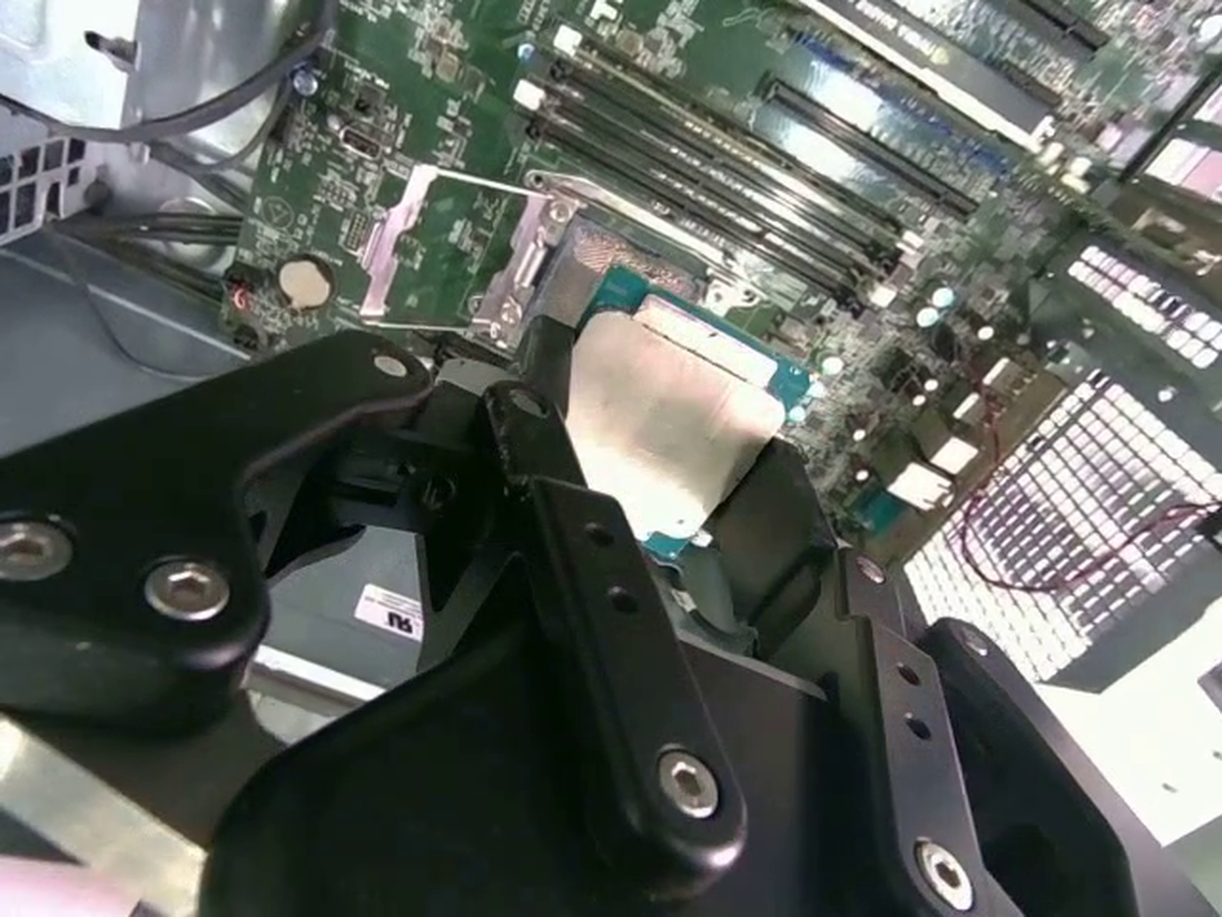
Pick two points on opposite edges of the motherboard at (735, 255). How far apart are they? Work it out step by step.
True size ~ 32.4 cm
Opposite edges: (237, 255), (1051, 255)
Size in pixels = 1051 - 237 = 814 px
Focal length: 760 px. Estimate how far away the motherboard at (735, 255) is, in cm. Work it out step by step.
Distance = focal length * true size / size in pixels = 760 * 32.4 / 814 = 30.3 cm
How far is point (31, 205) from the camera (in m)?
0.27
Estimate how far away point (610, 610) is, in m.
0.08
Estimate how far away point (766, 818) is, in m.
0.07
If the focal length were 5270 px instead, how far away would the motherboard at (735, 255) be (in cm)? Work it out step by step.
Distance = focal length * true size / size in pixels = 5270 * 32.4 / 814 = 209.8 cm
